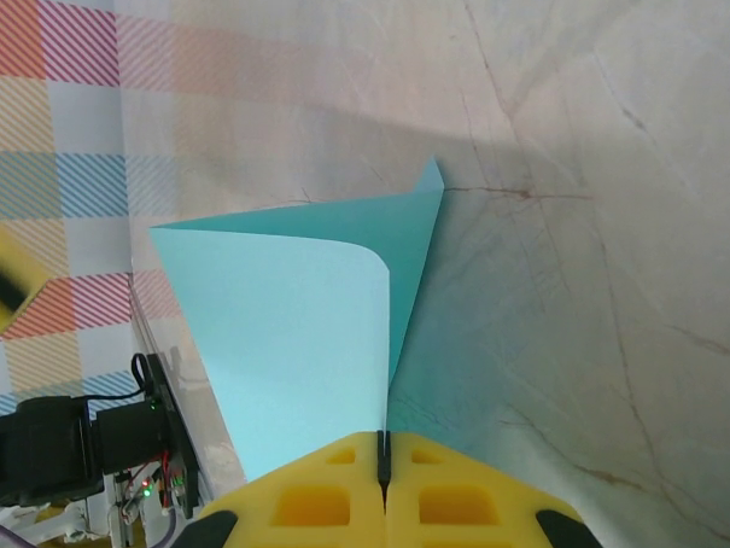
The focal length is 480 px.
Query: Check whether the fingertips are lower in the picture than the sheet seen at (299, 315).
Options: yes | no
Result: yes
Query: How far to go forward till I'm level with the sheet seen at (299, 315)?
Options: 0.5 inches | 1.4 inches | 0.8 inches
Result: 1.4 inches
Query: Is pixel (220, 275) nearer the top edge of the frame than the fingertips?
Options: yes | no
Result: yes
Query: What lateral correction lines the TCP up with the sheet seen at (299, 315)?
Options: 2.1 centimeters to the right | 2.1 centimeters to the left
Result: 2.1 centimeters to the left
